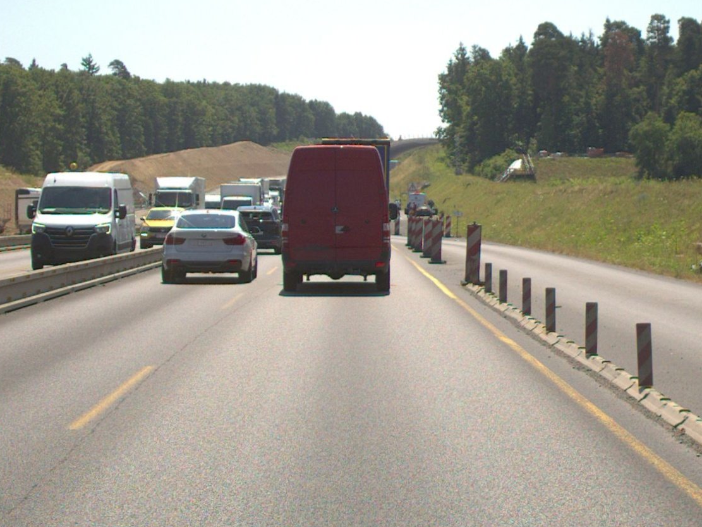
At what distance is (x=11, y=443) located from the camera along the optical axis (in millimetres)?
13919

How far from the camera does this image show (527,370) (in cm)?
2028

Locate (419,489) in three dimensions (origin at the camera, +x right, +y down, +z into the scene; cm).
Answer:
(37, 120, 1161)

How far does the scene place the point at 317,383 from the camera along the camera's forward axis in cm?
1871

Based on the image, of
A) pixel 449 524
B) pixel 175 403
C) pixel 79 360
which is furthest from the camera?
pixel 79 360

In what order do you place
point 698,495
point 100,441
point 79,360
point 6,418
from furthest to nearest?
1. point 79,360
2. point 6,418
3. point 100,441
4. point 698,495

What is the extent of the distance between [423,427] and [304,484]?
318 centimetres

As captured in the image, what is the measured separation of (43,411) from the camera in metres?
16.0

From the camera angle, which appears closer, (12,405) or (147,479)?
(147,479)

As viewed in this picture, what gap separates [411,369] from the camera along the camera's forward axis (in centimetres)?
2029

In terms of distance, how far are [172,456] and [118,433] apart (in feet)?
4.61

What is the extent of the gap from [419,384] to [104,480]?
6.96 metres

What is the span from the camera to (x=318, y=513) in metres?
10.8

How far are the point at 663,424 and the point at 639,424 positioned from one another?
17 centimetres

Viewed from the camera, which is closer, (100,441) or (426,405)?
(100,441)

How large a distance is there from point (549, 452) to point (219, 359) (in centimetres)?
853

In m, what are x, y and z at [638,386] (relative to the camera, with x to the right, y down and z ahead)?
(2.45, 1.04, 18.40)

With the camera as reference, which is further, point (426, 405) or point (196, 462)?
point (426, 405)

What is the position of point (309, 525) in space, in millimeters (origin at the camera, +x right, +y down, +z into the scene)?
(-197, 1240, 10359)

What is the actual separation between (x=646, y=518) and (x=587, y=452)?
8.66 feet

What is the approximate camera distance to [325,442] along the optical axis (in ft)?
46.1

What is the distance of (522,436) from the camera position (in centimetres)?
1456

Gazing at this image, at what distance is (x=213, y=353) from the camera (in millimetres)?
22370
